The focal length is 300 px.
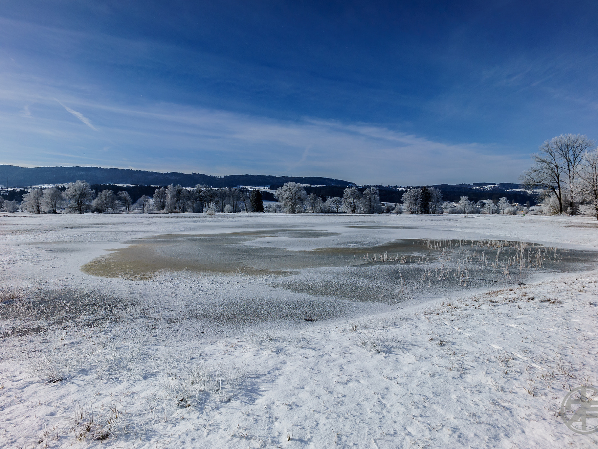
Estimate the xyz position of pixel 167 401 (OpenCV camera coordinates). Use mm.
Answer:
(-1664, 2250, 3692)

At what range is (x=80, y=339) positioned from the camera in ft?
18.8

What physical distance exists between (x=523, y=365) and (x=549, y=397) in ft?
2.58

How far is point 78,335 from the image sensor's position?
19.5 ft

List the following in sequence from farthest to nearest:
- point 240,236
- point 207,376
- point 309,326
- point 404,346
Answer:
point 240,236 > point 309,326 > point 404,346 > point 207,376

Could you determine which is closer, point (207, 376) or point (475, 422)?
point (475, 422)

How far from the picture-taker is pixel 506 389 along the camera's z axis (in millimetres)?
3887

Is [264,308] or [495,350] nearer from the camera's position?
[495,350]

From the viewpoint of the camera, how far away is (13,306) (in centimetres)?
742

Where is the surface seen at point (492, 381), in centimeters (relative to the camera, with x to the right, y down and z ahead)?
(259, 211, 408)

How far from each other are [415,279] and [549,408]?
7.36 m

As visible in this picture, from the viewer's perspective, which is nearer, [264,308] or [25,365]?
[25,365]

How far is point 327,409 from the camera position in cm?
362

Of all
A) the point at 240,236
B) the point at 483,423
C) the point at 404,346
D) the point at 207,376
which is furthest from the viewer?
the point at 240,236

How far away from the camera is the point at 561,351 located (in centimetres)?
479

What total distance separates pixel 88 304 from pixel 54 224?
34067 millimetres

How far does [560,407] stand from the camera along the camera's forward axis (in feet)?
11.5

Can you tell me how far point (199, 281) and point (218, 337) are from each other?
4.56m

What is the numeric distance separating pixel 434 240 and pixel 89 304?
2039 cm

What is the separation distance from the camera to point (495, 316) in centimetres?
653

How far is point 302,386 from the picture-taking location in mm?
4095

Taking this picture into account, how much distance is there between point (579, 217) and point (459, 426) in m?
49.2

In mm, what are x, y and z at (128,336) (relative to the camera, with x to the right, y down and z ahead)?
(-3505, 2308, 5950)
